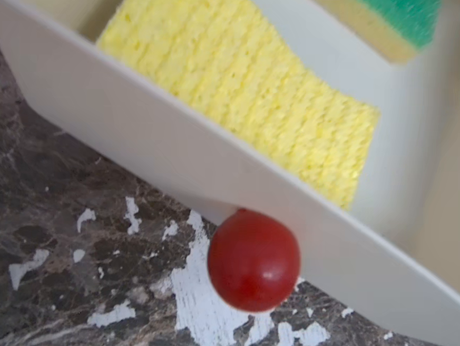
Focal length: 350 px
Operator: Measure the width of the red knob at (254, 265) from the image.
Robot: 2.9 centimeters.
Operator: From the camera, how far is the yellow sponge at (242, 98)?
Robot: 13.5 centimeters.
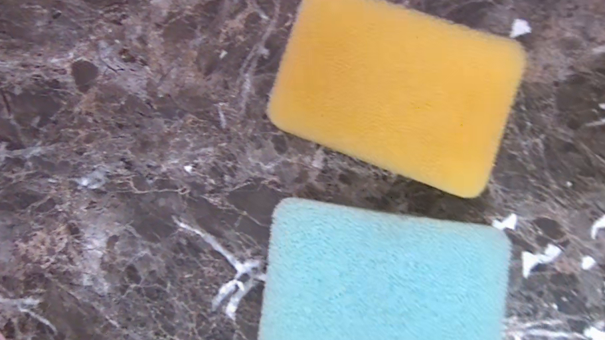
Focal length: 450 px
Operator: Measure the width of the yellow sponge at (395, 85) from the image.
Robot: 7.0 centimeters.
Operator: From the camera, how far is the teal sponge at (385, 297)?
Robot: 20.3 centimeters.
